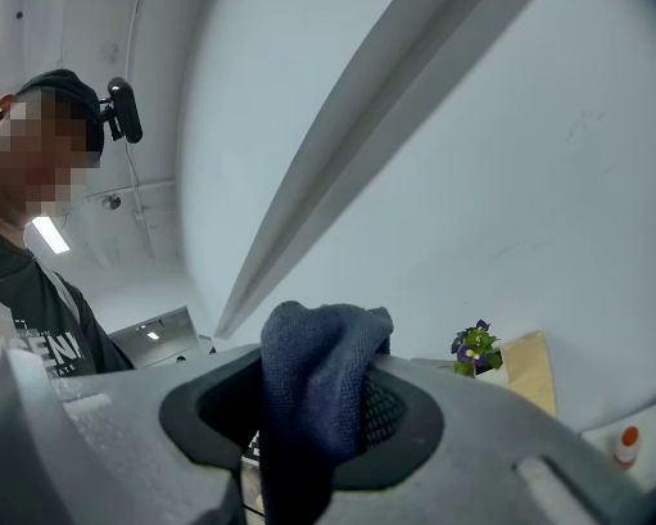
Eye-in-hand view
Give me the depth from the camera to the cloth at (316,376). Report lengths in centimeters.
8.9 centimeters
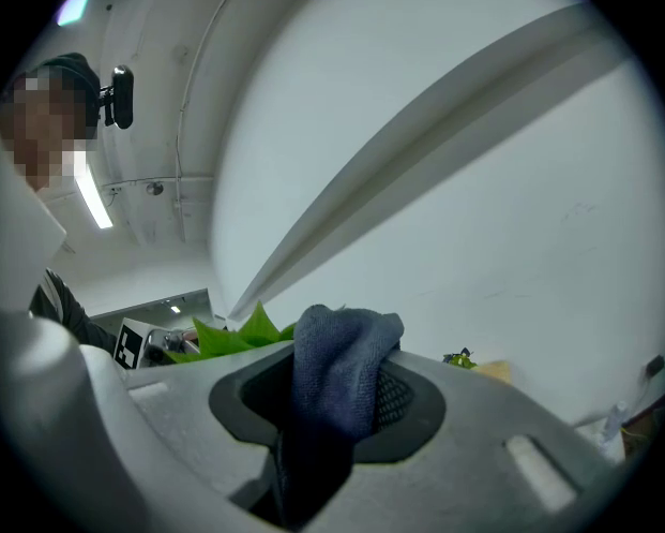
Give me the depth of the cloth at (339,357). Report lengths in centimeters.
8.8 centimeters
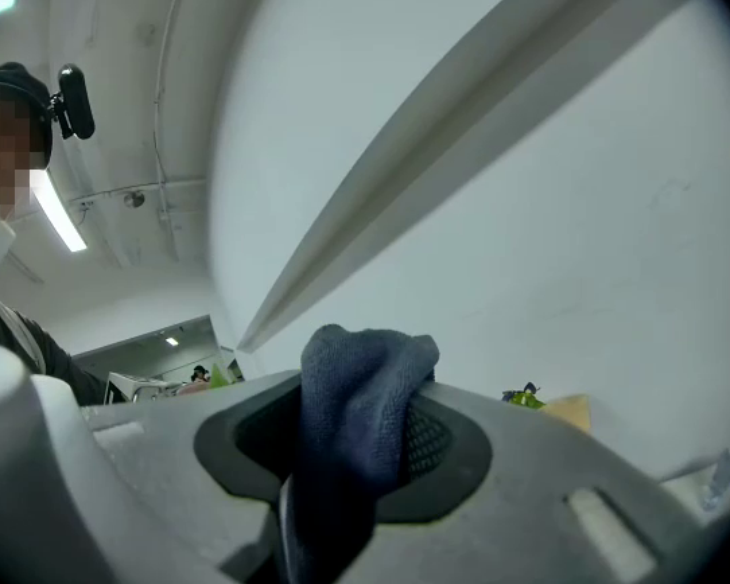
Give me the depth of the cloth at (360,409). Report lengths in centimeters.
8.7 centimeters
